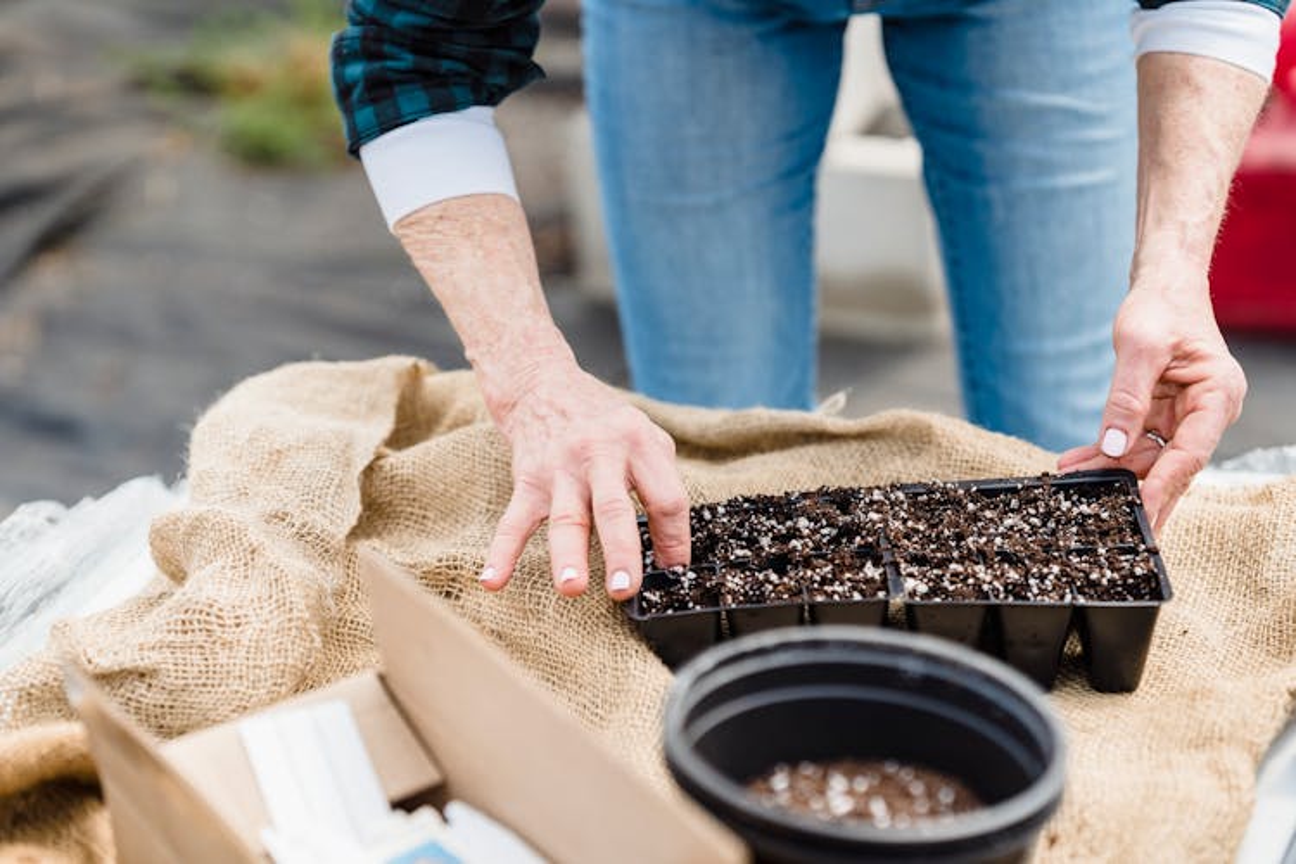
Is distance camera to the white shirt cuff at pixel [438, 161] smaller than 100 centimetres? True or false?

False

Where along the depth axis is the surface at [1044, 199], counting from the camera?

Around 172.4 centimetres

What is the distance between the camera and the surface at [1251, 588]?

Around 141.9 centimetres

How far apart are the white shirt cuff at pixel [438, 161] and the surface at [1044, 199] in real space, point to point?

Around 50.5 centimetres

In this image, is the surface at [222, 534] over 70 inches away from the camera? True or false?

False

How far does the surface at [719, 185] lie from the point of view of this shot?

Around 177.8 centimetres

